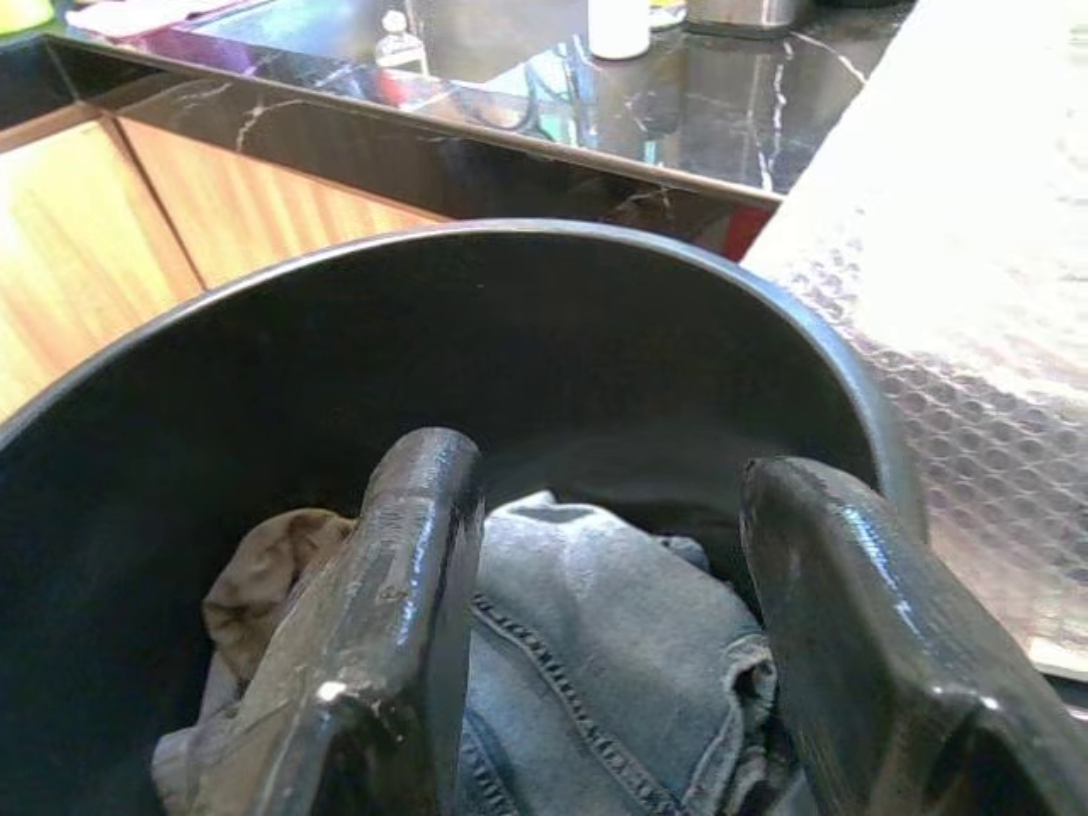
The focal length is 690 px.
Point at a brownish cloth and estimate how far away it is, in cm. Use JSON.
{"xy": [255, 570], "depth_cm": 32.2}
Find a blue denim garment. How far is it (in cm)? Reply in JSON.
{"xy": [595, 663], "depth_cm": 31.9}
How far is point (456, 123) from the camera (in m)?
0.563
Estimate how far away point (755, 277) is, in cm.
22.7
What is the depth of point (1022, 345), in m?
0.221
